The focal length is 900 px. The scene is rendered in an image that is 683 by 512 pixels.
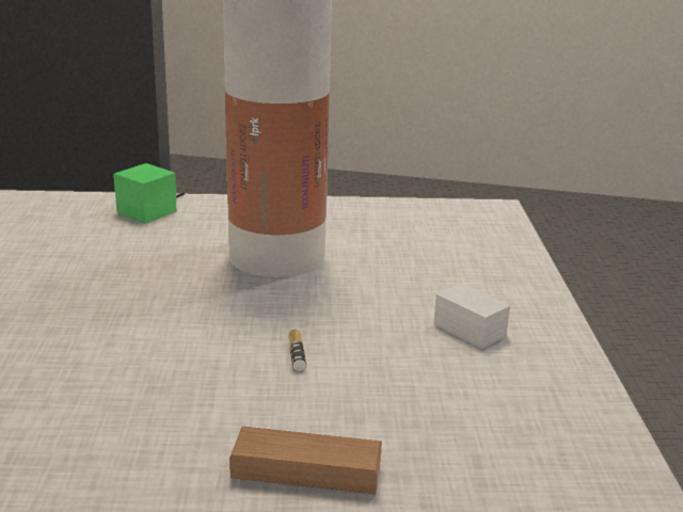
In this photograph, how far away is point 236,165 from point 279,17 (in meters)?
0.13

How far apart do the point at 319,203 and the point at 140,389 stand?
0.796 ft

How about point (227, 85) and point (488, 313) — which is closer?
point (488, 313)

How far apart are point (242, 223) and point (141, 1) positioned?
5.867ft

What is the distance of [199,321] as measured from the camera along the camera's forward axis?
0.71 m

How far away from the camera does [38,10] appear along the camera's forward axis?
238.7 centimetres

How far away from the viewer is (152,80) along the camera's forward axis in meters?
2.47

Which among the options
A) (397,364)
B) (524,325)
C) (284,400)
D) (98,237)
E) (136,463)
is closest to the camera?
(136,463)

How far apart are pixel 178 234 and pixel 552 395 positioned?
401mm

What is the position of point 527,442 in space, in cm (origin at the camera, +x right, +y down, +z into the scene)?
(12.0, 12.0, 58.2)

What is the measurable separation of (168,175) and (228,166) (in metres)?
0.14

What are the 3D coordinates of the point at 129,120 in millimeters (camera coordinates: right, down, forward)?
(-591, -380, 2519)

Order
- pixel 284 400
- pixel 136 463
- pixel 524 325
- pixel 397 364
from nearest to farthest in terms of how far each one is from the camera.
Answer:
pixel 136 463
pixel 284 400
pixel 397 364
pixel 524 325

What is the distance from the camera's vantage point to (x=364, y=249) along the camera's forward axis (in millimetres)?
848

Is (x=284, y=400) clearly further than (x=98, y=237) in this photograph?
No

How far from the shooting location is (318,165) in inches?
30.13

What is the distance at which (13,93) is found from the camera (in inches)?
97.56

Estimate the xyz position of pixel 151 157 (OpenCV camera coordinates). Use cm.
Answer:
(-54.1, -28.1, 256.6)

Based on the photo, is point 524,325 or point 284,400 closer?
point 284,400

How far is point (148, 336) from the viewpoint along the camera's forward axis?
0.69 meters

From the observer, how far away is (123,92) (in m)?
2.48

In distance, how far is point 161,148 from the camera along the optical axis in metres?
2.60

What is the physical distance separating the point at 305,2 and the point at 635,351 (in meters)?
1.61
